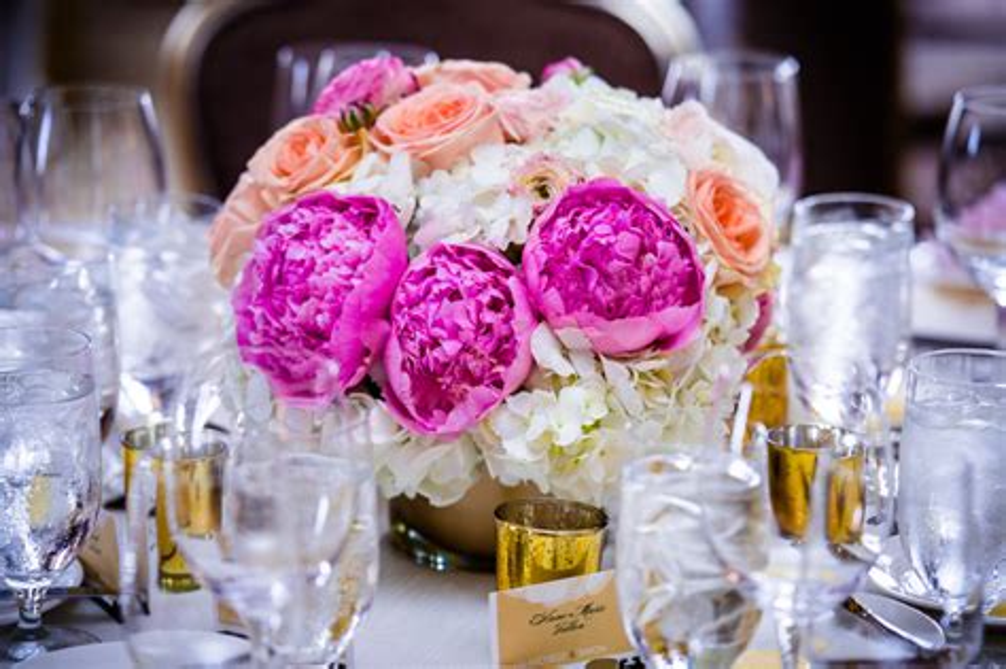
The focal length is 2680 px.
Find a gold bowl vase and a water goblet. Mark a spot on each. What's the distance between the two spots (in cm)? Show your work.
Gold bowl vase: at (453, 527), depth ~ 149.8 cm
Water goblet: at (850, 285), depth ~ 166.2 cm
Difference in the image plane ~ 27.9 cm
Depth difference = 166.2 - 149.8 = 16.4 cm
Straight-line distance = sqrt(difference in the image plane**2 + depth difference**2) = sqrt(27.9**2 + 16.4**2) = 32.4 cm
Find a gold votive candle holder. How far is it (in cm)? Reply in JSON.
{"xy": [183, 491], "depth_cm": 128.0}
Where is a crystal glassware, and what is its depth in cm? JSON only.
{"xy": [164, 296], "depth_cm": 172.1}
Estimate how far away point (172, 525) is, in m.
1.28
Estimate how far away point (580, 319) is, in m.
1.41
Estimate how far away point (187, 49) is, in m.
2.44
